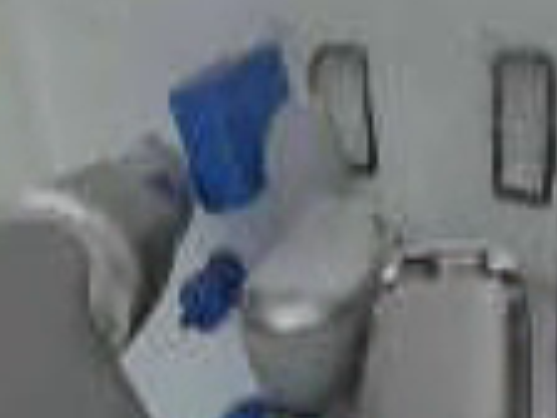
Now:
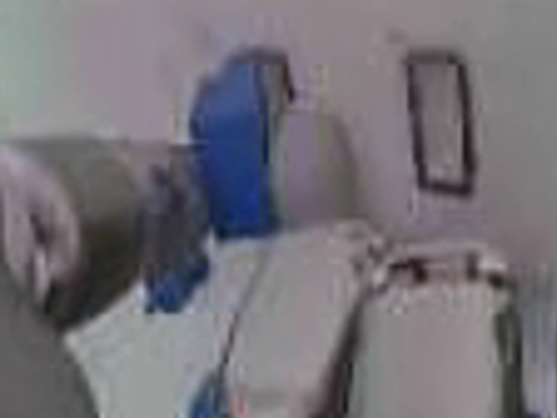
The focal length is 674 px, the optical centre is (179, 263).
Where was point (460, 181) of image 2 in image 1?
[538, 189]
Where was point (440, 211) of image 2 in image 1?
[516, 218]
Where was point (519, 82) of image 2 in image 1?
out of view
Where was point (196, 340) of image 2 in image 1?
[220, 369]
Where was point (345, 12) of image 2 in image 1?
[432, 11]
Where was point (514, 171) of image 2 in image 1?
out of view
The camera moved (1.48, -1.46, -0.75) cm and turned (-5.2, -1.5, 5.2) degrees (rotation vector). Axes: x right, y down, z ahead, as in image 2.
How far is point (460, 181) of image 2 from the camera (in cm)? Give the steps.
Same point in image 1: (538, 189)
Lens distortion: too large to triangulate
Depth by eye ≈ 11.8 cm
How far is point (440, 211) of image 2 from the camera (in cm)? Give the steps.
Same point in image 1: (516, 218)
Lens distortion: too large to triangulate
Depth by eye ≈ 12.4 cm
